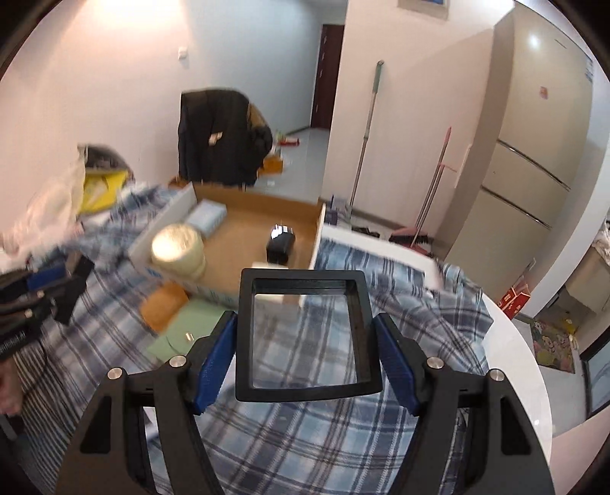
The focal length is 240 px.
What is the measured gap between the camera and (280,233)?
1.034 feet

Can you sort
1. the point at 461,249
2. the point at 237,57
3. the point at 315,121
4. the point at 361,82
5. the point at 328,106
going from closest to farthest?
the point at 461,249, the point at 361,82, the point at 237,57, the point at 328,106, the point at 315,121

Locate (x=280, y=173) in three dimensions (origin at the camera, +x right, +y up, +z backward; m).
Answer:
(-0.233, 0.809, -2.255)

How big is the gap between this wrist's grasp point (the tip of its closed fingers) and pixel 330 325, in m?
0.140

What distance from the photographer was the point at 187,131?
3.921 ft

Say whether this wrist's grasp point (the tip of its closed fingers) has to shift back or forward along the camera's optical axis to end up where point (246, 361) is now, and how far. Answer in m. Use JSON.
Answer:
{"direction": "back", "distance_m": 0.032}

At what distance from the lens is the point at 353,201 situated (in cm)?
161.0

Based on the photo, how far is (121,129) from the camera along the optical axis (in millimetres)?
1092

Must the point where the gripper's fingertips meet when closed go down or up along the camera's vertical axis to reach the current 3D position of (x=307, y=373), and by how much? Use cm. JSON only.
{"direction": "down", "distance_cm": 8.4}

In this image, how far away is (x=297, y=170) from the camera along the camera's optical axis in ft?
7.754

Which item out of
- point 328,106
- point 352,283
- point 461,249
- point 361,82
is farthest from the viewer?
point 328,106

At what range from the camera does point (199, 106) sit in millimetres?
1111

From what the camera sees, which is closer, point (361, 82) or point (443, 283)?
point (443, 283)

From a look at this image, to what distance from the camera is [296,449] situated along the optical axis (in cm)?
15.4

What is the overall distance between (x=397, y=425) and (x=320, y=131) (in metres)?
4.402

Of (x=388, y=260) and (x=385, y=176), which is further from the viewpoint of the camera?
(x=385, y=176)

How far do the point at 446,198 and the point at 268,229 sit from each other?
4.791ft

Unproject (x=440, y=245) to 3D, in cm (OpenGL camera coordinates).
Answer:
(86.9, 5.4, -131.3)

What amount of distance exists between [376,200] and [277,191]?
0.845 metres

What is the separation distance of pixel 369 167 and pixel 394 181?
19.6 centimetres

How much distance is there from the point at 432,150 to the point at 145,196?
59.43 inches

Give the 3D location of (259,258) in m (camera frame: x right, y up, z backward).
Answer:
(-0.061, -0.006, -0.318)

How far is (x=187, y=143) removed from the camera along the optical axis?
1.254 metres

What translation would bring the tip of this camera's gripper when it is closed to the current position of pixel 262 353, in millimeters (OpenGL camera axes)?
(-44, -67, -98)

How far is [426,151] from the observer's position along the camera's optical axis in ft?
4.071

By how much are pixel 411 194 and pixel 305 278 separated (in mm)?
1583

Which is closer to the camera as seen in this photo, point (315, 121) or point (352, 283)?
point (352, 283)
